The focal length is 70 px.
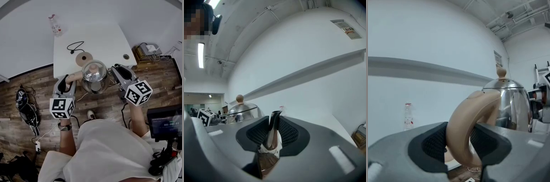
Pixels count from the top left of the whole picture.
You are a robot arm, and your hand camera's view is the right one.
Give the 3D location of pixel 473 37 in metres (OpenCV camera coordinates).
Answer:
(0.245, -0.952, 1.027)

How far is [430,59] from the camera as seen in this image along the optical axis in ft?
2.084

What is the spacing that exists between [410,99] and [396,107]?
182 mm

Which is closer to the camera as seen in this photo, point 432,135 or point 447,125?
point 432,135

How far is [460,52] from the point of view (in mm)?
850

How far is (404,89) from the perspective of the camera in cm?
62.6

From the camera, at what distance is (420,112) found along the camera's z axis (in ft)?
2.314

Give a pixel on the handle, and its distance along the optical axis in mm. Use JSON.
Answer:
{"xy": [466, 124], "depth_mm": 76}

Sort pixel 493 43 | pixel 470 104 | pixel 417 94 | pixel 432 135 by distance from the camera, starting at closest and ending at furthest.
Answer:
pixel 432 135, pixel 470 104, pixel 417 94, pixel 493 43

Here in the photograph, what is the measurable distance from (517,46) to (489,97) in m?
2.718

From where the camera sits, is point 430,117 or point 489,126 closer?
point 489,126

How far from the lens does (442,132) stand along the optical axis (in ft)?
0.250

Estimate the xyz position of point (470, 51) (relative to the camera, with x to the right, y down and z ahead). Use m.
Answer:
(0.177, -0.612, 0.959)

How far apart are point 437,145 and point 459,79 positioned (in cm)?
95.8

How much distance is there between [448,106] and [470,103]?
83.7cm

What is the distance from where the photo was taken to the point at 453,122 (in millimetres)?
80

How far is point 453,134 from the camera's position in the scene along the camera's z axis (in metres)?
0.075

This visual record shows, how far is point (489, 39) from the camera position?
1351mm
